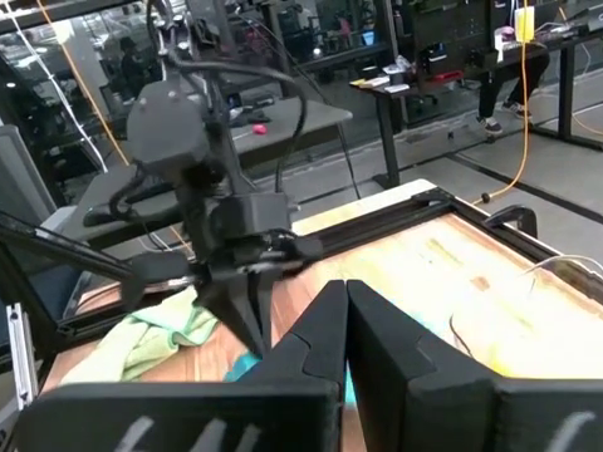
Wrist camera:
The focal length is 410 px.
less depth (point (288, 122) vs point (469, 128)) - Point (288, 122).
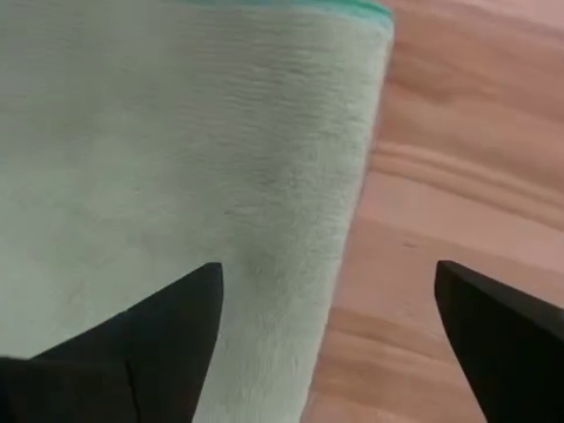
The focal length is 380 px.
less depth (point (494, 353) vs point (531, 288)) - Point (494, 353).
